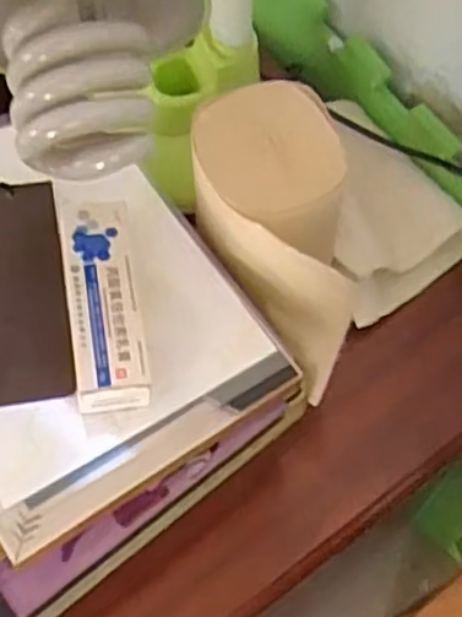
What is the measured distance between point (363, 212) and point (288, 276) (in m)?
0.16

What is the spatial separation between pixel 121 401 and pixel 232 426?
0.06m

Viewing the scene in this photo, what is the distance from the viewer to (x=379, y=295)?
51.8 centimetres

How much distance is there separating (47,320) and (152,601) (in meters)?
0.18

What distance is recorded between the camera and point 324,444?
19.19 inches

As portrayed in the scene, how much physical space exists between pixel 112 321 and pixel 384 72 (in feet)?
0.99

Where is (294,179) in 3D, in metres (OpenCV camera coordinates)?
(0.033, -0.067, 0.409)

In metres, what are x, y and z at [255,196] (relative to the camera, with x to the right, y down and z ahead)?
(0.013, -0.057, 0.407)

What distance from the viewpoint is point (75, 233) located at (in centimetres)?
40.4

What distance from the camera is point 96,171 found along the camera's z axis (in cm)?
32.4

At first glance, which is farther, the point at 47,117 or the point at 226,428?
the point at 226,428

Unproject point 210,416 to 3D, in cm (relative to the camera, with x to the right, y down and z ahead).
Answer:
(-1.0, 5.3, 38.9)

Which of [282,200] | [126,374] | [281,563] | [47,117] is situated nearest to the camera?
[47,117]

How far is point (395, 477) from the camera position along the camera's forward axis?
473mm

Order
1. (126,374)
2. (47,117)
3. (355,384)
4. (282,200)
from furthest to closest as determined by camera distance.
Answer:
1. (355,384)
2. (282,200)
3. (126,374)
4. (47,117)

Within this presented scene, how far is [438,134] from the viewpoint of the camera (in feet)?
1.75

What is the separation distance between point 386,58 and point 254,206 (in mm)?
237

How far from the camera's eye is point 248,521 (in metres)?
0.47

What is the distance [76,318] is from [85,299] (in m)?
0.01

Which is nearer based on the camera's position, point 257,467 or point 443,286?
point 257,467

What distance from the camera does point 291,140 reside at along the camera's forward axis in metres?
0.42

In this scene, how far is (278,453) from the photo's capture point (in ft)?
1.61

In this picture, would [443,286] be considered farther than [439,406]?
Yes
